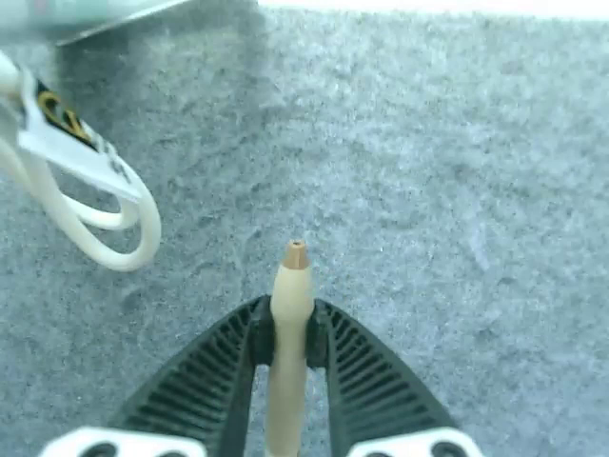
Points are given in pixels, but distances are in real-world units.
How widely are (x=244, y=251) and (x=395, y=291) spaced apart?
0.071 meters

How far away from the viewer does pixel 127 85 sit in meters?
0.225

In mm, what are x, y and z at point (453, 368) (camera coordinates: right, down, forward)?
(56, 57, 175)

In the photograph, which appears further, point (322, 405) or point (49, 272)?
point (49, 272)

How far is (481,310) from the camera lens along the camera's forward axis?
0.176 meters

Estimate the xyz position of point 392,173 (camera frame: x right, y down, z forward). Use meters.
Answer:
(0.034, -0.024, 0.190)

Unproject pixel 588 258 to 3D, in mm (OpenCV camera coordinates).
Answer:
(108, 12, 170)

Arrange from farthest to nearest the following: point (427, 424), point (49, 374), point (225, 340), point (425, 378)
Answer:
point (49, 374) > point (425, 378) > point (225, 340) > point (427, 424)

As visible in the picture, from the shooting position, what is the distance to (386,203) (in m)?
0.189

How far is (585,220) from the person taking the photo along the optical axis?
172 millimetres

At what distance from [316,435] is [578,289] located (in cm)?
12.2

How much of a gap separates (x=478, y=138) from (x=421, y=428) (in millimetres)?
139

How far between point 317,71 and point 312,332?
13.3 centimetres

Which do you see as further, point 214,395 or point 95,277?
point 95,277

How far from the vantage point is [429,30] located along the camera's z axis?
0.195 meters

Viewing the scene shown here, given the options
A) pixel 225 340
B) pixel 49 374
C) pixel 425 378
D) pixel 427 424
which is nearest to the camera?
pixel 427 424

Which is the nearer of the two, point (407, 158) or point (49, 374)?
point (407, 158)

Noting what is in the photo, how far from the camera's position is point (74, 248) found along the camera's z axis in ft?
0.720

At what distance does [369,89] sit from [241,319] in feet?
0.419

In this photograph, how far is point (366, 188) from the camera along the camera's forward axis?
191 millimetres

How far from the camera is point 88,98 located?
22.9 centimetres

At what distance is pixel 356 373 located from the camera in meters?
0.096

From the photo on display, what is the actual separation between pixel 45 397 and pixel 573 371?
240 millimetres
